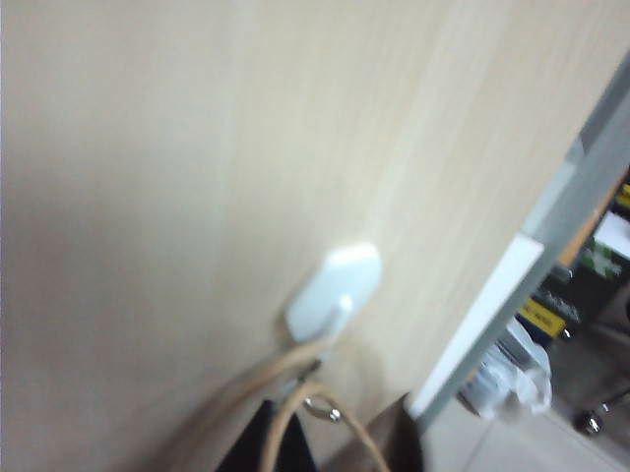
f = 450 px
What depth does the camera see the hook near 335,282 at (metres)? 0.108 metres
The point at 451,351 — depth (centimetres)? 46.7 centimetres
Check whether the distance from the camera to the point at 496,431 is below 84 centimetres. No
